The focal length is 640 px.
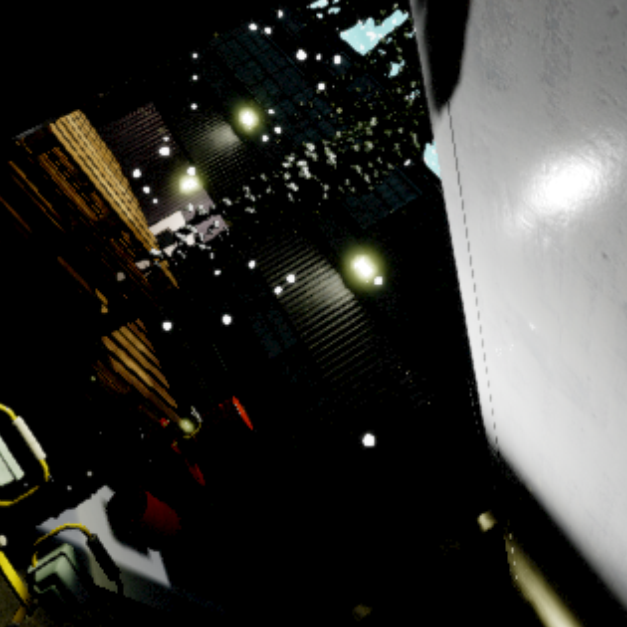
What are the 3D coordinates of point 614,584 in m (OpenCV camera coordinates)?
(3.41, 2.97, 7.52)

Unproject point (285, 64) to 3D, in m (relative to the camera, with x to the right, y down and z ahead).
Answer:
(-0.79, -7.07, 17.11)

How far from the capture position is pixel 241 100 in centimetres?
1653

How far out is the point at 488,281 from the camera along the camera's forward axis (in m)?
5.37

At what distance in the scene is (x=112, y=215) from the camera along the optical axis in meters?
4.76

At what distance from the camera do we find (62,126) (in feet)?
14.5

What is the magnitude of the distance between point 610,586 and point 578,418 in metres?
3.55

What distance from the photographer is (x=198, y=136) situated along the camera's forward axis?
16.2 meters

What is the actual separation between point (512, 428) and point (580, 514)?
112 cm

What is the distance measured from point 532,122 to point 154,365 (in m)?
5.51

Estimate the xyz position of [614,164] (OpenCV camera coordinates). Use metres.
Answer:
(1.38, -0.70, 2.79)

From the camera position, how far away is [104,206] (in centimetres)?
484

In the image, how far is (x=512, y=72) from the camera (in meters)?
3.09

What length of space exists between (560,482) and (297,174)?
475 centimetres

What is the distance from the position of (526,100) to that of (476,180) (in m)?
1.21

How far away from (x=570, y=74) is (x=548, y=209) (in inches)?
42.6

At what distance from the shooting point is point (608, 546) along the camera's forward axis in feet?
22.3

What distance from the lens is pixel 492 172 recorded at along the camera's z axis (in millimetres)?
4018
